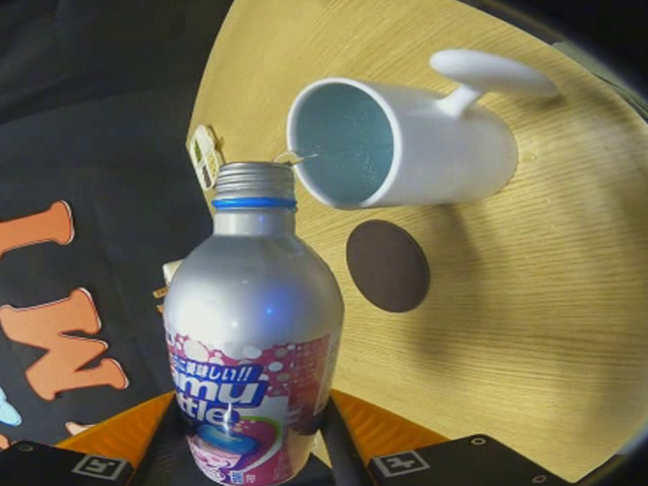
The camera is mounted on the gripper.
Q1. How far from the camera would you say point (413, 241) is, in millimeters? Return JSON.
A1. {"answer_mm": 198}

Q2. please estimate depth for point (202, 221)
(in millimeters) Return JSON.
A2. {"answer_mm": 664}

Q3. distance from camera to point (158, 145), in millimeters? Return JSON.
A3. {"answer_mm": 619}

Q4. What distance is point (28, 422) from the camera at, in millimeters? Return JSON.
A4. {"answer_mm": 394}

Q5. Tell me the distance from the camera to point (4, 285). (in millimeters) Return JSON.
A5. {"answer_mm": 421}

Q6. Depth reading at point (196, 229), in millimeters? Return JSON.
A6. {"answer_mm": 657}

Q7. camera to point (46, 439) distance pls
(in millimeters) Return JSON.
A7. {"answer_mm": 413}

